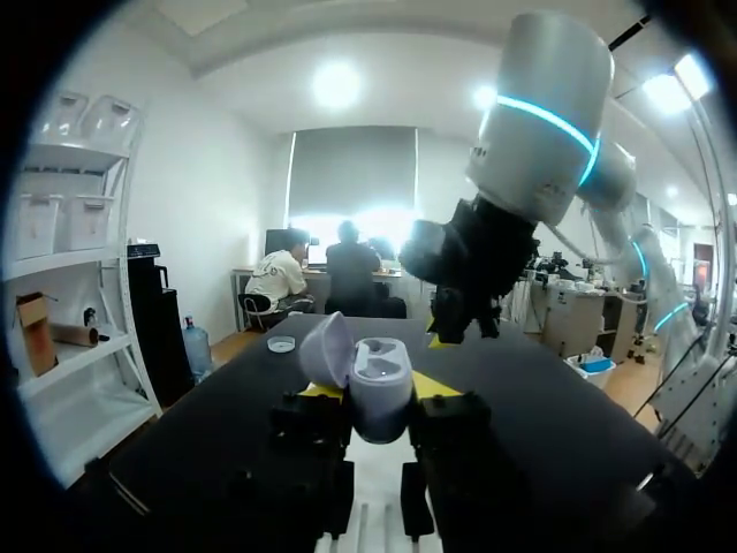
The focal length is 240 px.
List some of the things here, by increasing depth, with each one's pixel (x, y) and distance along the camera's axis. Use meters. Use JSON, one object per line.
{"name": "blue water bottle", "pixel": [195, 339], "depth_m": 1.299}
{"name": "black chair", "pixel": [252, 305], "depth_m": 1.607}
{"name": "computer monitor", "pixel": [275, 239], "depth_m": 2.569}
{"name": "computer monitor", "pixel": [316, 254], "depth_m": 2.691}

